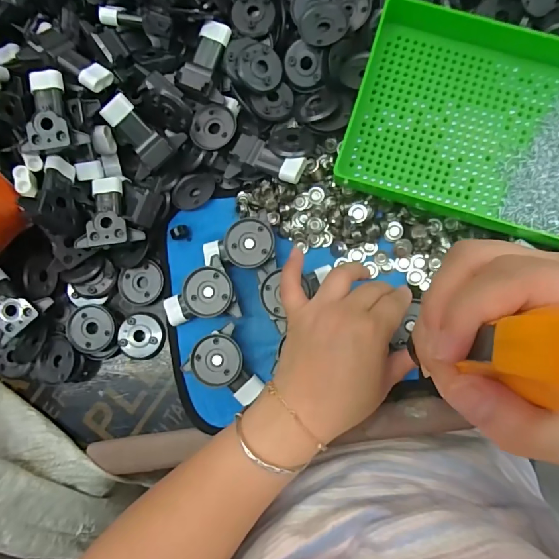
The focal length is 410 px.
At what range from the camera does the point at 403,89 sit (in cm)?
33.6

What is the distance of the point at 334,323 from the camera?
0.27 metres

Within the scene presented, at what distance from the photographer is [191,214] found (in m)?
0.38

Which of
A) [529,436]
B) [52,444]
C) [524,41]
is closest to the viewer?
[529,436]

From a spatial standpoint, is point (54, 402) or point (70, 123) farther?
point (54, 402)

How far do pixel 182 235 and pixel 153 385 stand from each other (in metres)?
0.14

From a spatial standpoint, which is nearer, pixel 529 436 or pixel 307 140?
pixel 529 436

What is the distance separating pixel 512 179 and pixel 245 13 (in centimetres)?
27.1

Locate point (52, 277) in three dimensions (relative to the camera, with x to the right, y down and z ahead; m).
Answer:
(-0.210, -0.002, 0.375)

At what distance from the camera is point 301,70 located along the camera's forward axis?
1.199 ft

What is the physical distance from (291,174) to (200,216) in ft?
0.32

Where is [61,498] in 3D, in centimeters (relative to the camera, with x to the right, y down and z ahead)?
(-19.5, 19.6, 36.2)

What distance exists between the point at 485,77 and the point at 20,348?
0.47 m

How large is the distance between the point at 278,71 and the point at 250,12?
0.06 metres

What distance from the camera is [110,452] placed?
358mm

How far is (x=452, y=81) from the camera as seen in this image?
333 millimetres

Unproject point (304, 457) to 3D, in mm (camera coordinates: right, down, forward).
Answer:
(16, 112, 255)

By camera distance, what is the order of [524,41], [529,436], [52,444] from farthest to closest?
[52,444] → [524,41] → [529,436]

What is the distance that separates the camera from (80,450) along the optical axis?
35.7 cm

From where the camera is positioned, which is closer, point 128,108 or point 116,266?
point 128,108

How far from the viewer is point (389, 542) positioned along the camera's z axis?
0.25m

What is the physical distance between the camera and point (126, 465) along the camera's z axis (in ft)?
1.16

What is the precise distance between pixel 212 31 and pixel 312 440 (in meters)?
0.34
